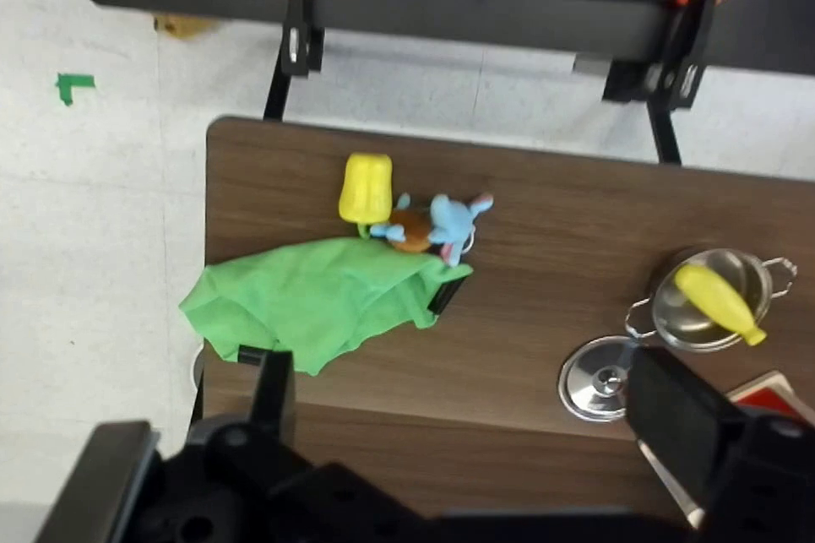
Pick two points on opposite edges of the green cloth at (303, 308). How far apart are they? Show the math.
Actual size ≈ 26.7 cm
Edge pixels: (202, 335), (468, 266)
Apparent size = √((468 − 202)² + (335 − 266)²) = 275 px
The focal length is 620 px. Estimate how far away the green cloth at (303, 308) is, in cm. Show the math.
Depth = focal length × actual size / apparent size = 620 × 26.7 / 275 = 60.2 cm
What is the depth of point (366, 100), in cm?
117.1
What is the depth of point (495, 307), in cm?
58.6
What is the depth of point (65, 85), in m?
1.197
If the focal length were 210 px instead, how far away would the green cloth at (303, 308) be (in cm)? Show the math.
Depth = focal length × actual size / apparent size = 210 × 26.7 / 275 = 20.4 cm
